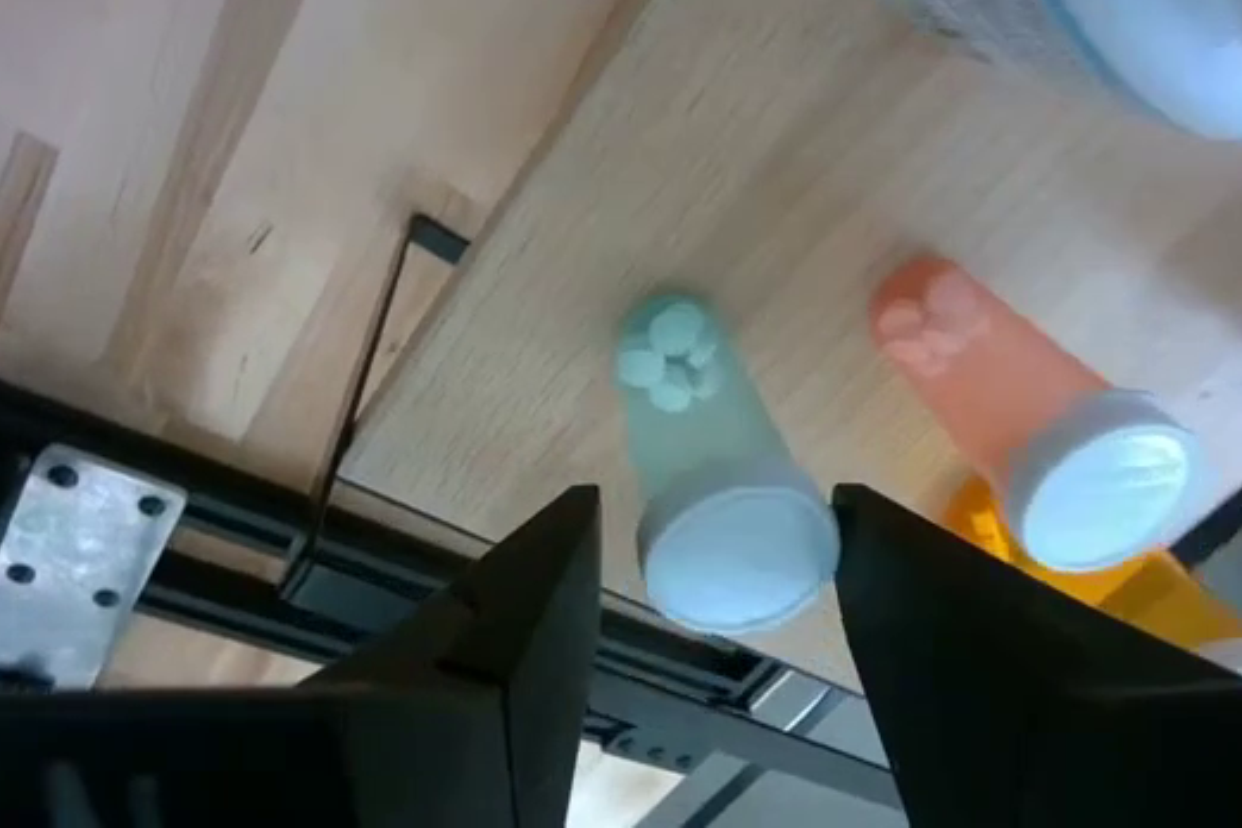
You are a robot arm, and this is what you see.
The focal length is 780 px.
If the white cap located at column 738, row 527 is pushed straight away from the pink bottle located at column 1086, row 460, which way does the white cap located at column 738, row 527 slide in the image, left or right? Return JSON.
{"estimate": "left"}
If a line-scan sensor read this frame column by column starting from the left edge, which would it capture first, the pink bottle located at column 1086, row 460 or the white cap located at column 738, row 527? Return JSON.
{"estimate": "the white cap"}
